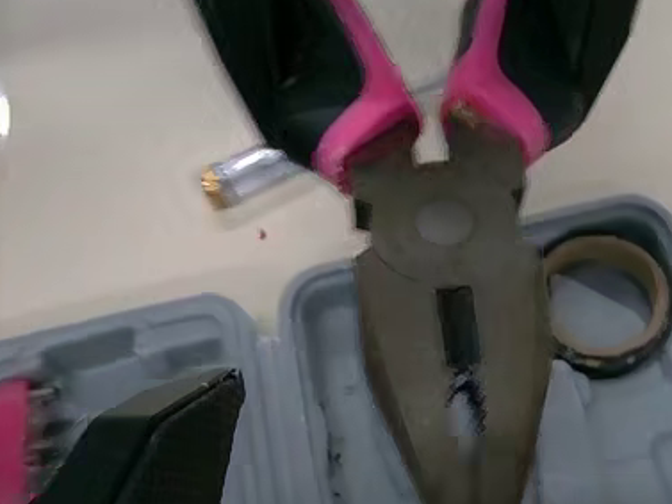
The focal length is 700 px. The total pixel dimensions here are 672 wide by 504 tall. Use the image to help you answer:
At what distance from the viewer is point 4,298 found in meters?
0.24

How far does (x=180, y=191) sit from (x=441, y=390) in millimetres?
178

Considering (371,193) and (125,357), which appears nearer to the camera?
(371,193)

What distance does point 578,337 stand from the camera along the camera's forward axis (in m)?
0.19

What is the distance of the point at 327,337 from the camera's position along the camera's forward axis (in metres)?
0.20

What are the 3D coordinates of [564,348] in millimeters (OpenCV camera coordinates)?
(63, 26, 186)

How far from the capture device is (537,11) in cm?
11.2

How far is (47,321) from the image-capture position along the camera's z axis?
233 mm

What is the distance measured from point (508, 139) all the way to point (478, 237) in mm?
17

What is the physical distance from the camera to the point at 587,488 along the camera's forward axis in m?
0.17

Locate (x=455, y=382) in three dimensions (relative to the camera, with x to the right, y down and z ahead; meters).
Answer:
(0.016, 0.017, 0.090)

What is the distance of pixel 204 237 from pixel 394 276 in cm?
15.1

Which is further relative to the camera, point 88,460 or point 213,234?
point 213,234

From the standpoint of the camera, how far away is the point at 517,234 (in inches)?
3.83

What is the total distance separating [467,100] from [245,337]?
114mm

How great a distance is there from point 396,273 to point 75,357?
0.14 m

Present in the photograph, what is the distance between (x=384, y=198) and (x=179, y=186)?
162 millimetres

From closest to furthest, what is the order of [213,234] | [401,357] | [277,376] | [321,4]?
[401,357] → [321,4] → [277,376] → [213,234]

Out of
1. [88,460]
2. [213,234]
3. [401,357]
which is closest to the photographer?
[88,460]

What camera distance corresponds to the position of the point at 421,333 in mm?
93

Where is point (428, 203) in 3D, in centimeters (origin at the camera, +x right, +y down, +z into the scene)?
(1.3, -0.7, 10.0)

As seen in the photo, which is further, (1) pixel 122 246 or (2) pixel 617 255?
(1) pixel 122 246

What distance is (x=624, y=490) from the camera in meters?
0.17
